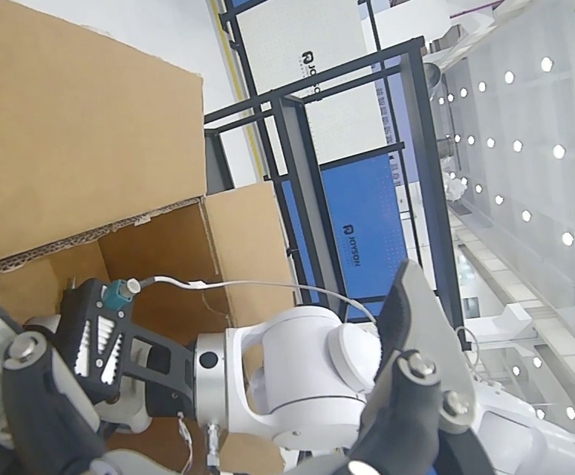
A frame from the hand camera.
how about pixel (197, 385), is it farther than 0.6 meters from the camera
no
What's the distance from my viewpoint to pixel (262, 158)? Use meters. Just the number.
3.26
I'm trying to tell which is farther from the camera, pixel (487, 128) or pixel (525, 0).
pixel (487, 128)
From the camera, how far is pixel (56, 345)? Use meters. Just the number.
0.18
